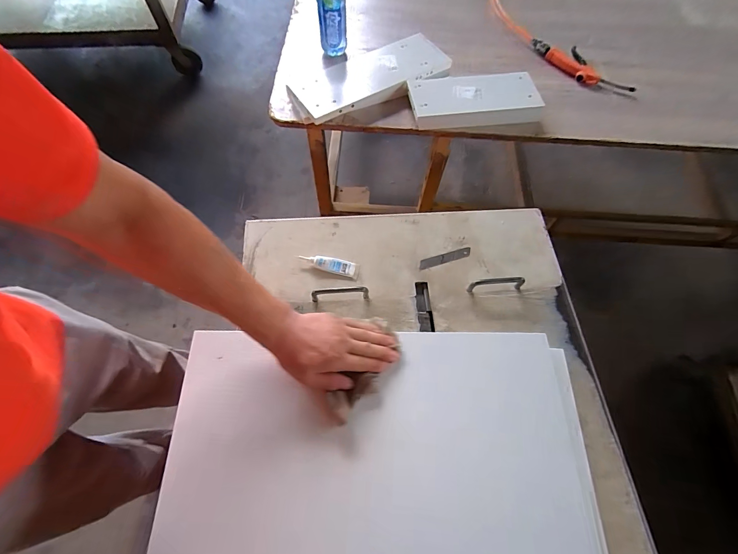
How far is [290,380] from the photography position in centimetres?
51.6

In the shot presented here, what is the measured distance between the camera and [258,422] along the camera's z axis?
477 millimetres

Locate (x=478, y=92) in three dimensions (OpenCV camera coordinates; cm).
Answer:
(26.0, -43.7, 81.4)

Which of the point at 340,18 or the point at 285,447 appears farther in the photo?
the point at 340,18

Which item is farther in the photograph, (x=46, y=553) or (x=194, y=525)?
(x=46, y=553)

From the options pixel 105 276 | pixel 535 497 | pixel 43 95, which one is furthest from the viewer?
pixel 105 276

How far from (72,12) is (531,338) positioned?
269.6cm

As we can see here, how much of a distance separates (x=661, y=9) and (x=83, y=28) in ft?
8.21

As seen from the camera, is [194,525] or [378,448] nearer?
[194,525]

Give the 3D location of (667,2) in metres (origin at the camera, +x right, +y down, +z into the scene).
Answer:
(0.975, -0.897, 1.125)

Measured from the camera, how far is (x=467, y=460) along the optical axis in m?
0.48

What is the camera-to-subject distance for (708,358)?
3.954 ft

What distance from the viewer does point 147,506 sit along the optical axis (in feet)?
3.60

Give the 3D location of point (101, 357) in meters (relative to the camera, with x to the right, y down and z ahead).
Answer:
(-0.475, 0.143, 0.611)

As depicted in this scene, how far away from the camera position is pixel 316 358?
0.45 meters

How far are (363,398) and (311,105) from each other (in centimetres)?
65.5

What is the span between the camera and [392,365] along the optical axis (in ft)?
1.68

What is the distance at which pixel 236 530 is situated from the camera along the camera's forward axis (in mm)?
416

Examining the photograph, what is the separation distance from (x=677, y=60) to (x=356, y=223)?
3.462ft

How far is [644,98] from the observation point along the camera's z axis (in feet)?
2.84

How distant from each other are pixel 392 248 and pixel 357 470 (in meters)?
0.37

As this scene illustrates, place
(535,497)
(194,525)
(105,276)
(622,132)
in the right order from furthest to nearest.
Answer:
(105,276), (622,132), (535,497), (194,525)

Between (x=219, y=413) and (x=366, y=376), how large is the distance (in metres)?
0.21
